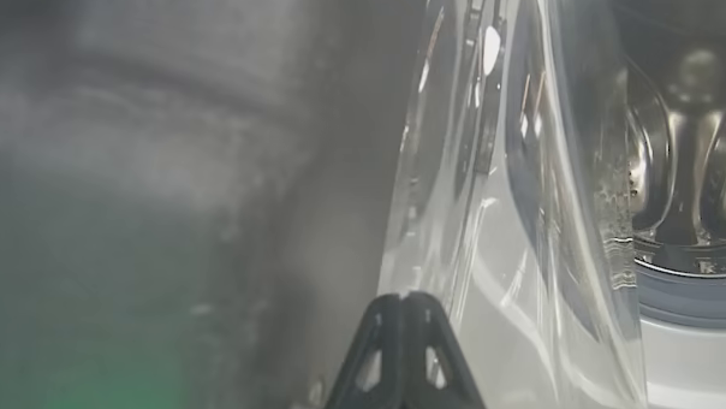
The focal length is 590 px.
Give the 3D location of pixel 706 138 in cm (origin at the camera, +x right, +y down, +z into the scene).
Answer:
(28.2, -5.3, 46.2)

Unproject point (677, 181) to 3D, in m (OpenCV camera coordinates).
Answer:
(0.268, -0.019, 0.483)

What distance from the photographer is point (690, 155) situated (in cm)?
47.1

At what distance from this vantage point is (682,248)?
0.494m

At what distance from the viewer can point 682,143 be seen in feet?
1.548

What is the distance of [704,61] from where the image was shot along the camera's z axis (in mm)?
437

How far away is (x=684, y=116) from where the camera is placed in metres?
0.464

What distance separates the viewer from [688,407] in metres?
0.496

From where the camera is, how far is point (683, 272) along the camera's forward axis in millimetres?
491

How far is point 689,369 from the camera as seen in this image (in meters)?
0.499

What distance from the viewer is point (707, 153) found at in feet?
1.526
